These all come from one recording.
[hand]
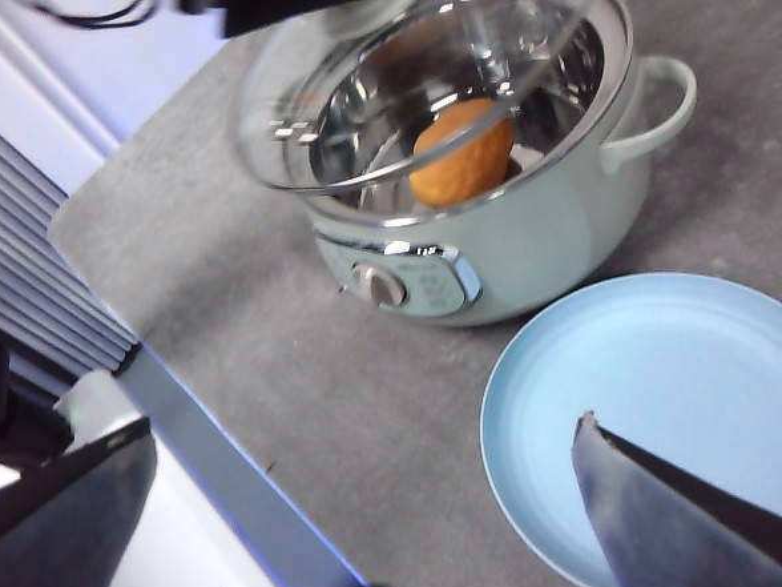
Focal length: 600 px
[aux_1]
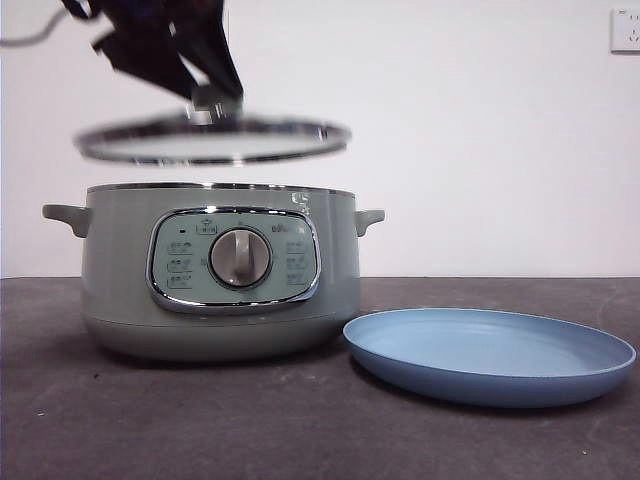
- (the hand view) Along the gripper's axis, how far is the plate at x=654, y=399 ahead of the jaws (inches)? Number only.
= 8.2
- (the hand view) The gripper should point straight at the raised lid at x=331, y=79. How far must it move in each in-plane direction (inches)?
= left 1.0; up 3.0
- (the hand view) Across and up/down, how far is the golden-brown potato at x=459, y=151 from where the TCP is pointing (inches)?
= right 2.5; up 1.2
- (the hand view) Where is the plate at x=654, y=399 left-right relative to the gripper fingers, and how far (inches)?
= right 6.9
